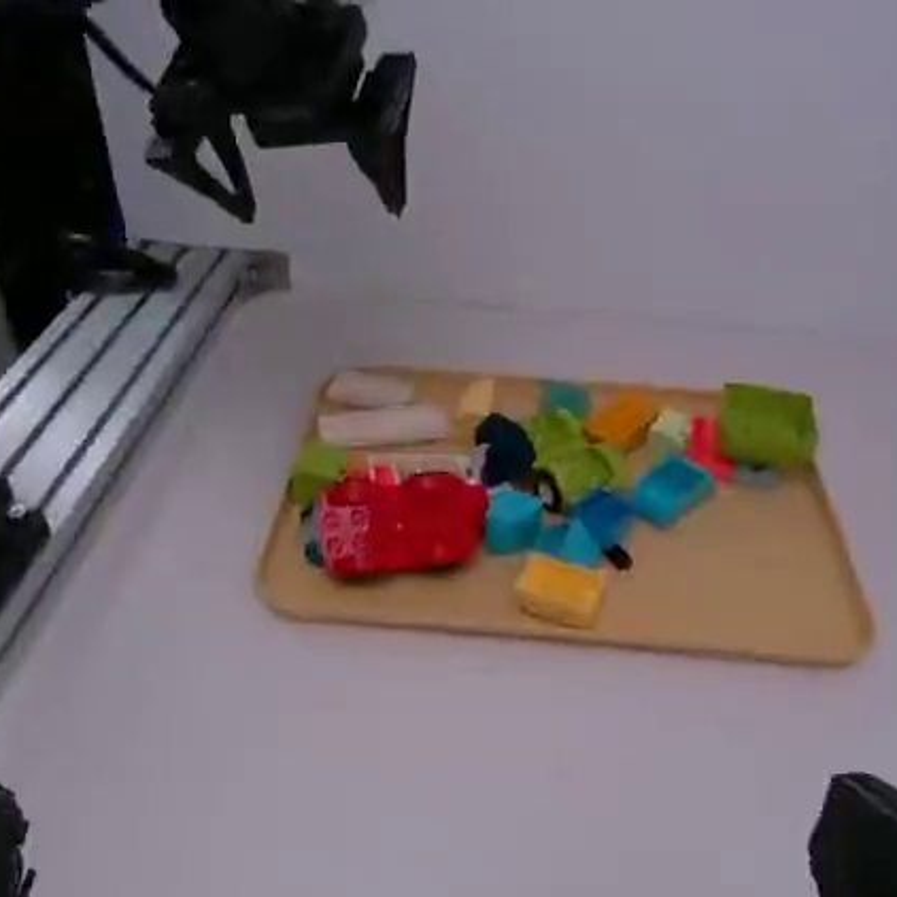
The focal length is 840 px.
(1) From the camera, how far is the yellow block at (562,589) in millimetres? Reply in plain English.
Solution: Estimated at 499 mm.
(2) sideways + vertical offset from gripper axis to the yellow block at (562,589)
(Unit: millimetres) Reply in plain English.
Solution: Shift 84 mm to the right and 182 mm down.
